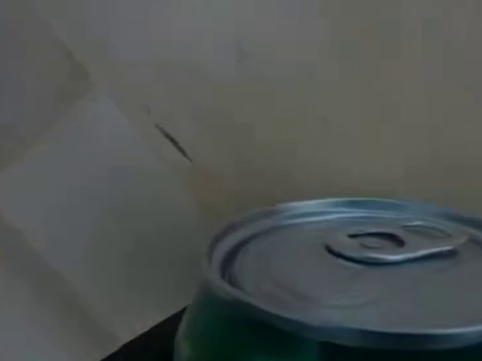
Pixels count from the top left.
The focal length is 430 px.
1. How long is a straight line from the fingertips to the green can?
47 mm.
